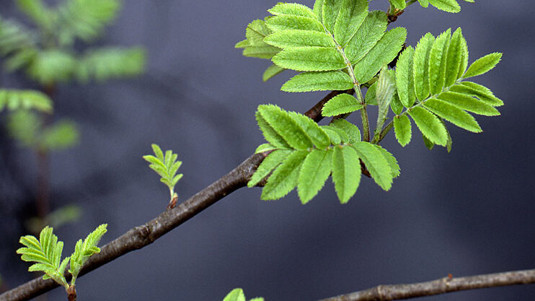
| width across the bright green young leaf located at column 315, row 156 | 4.7 centimetres |
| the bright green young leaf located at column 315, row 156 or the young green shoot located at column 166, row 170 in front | The bright green young leaf |
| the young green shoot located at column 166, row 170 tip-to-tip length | 3.0 centimetres |
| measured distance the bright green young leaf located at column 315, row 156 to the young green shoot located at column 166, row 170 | 9.1 centimetres |
